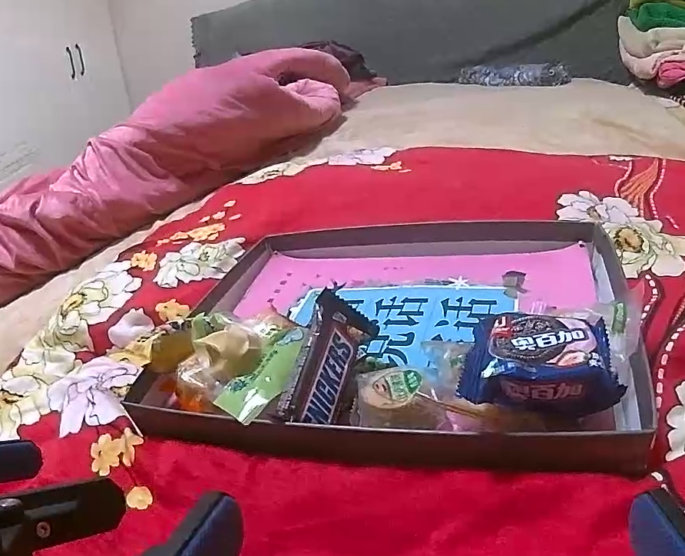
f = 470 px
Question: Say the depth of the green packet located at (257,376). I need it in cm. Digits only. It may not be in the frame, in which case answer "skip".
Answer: 25.5

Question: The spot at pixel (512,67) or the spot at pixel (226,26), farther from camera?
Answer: spot at pixel (226,26)

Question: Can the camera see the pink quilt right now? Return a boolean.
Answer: True

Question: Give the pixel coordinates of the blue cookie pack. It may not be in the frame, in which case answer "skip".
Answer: (540,370)

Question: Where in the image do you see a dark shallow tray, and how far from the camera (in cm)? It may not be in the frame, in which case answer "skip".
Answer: (398,447), 20.3 centimetres

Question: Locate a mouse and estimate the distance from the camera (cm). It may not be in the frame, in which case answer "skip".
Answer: skip

